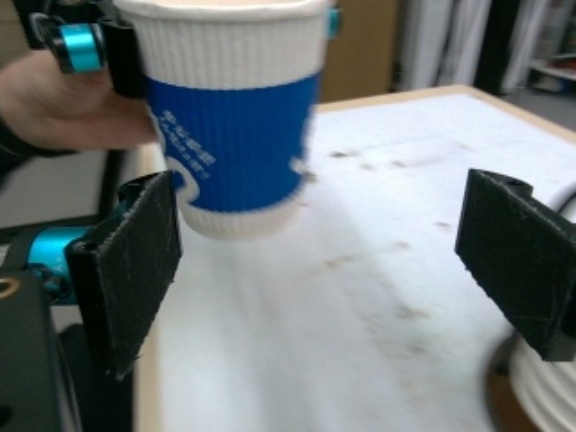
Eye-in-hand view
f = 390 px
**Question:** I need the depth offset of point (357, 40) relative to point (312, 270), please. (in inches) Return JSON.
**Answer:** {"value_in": 59.2}

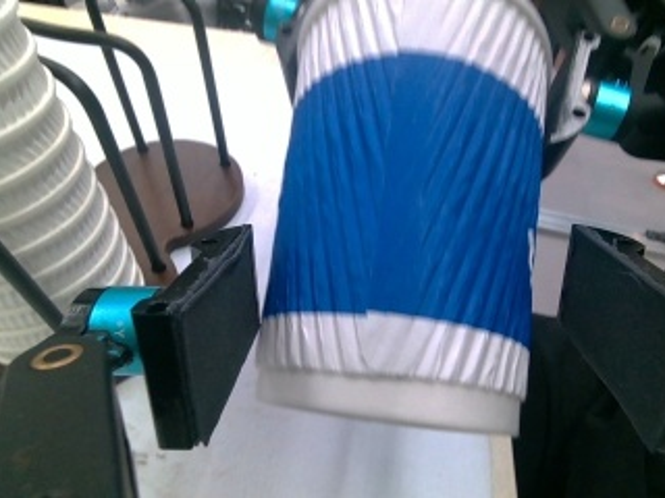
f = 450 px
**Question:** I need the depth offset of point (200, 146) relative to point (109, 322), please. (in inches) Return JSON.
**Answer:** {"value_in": 10.9}

